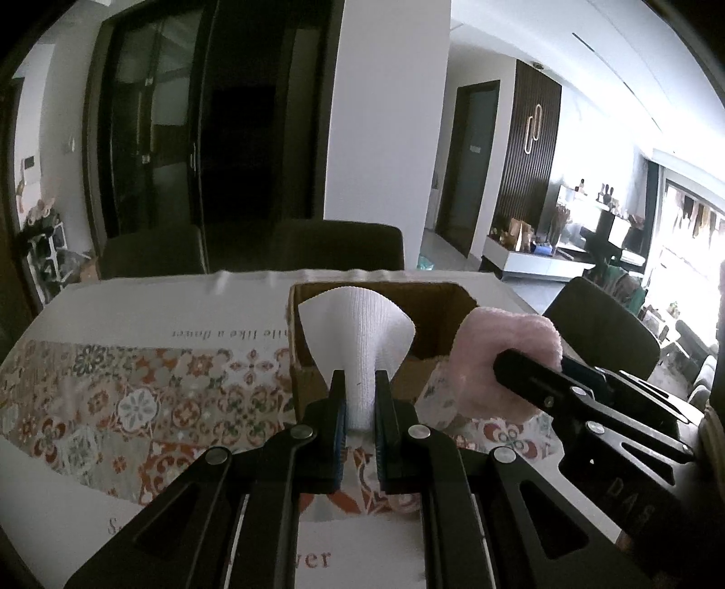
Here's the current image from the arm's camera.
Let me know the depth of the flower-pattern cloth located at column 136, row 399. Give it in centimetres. 31.4cm
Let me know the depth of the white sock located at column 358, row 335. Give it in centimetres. 12.1cm
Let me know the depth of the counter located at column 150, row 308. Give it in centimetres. 50.6cm
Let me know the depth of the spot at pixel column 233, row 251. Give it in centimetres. 159.9cm
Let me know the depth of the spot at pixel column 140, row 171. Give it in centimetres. 113.7cm
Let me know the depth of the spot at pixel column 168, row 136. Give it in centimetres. 107.4cm
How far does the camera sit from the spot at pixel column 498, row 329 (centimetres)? 13.1cm
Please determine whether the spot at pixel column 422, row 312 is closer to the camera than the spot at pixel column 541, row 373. no
